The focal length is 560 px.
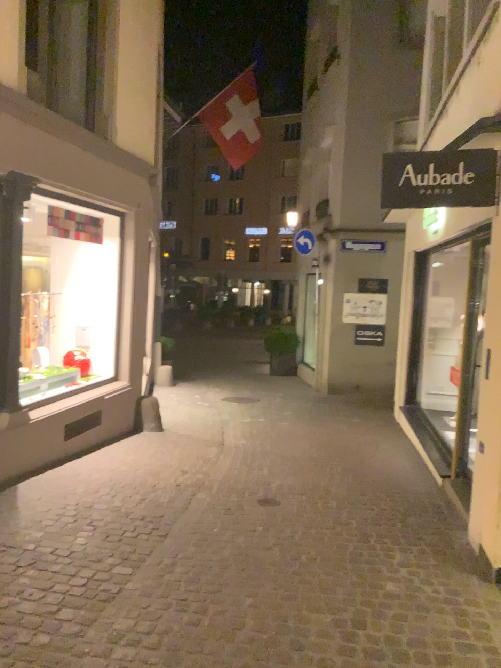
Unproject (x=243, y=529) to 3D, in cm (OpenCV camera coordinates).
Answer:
(-5, 145, 400)

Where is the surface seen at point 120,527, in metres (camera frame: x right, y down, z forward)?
(-0.91, 1.40, 3.92)

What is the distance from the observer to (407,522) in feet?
13.7

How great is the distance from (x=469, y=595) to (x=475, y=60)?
384 centimetres

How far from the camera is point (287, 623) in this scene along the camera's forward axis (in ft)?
9.12

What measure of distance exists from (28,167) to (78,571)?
3.10 metres

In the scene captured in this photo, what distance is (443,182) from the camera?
365 cm

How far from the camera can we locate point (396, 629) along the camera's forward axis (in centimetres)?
276

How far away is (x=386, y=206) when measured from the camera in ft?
12.4

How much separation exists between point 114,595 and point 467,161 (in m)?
3.37

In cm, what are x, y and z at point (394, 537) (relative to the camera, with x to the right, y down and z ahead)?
(101, 147, 390)

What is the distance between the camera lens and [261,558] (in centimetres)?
352

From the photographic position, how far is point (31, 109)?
4492 millimetres

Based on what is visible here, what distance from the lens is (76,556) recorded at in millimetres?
3422

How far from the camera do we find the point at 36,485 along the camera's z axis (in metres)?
4.67
